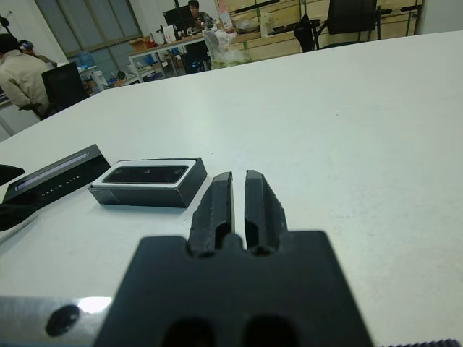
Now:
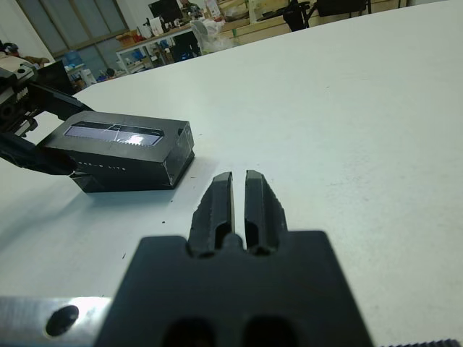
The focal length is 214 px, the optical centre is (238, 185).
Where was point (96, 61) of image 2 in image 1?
[108, 63]
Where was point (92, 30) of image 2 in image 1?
[107, 34]
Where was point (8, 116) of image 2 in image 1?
moved
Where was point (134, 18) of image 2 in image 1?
[148, 24]
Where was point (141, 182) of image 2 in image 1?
[154, 197]
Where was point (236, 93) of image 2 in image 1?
[246, 112]
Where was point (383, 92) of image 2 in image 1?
[386, 124]
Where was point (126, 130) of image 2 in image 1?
moved
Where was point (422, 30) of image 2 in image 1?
[427, 62]
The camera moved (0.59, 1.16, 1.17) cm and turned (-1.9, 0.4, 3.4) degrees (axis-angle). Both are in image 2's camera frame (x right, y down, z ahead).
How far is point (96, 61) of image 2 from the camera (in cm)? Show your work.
Same point in image 1: (108, 63)
Lens distortion: small
Without the rotation = (108, 63) rotated by (1.9, -0.4, -3.4) degrees = (96, 61)
Parallax in x = 96 − 96 = 0 px, too small to triangulate
Depth ≈ 394.5 cm
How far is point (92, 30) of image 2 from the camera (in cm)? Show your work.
Same point in image 1: (107, 34)
Lens distortion: small
Without the rotation = (107, 34) rotated by (1.9, -0.4, -3.4) degrees = (93, 31)
Parallax in x = 93 − 92 = 1 px, too small to triangulate
Depth ≈ 375.5 cm
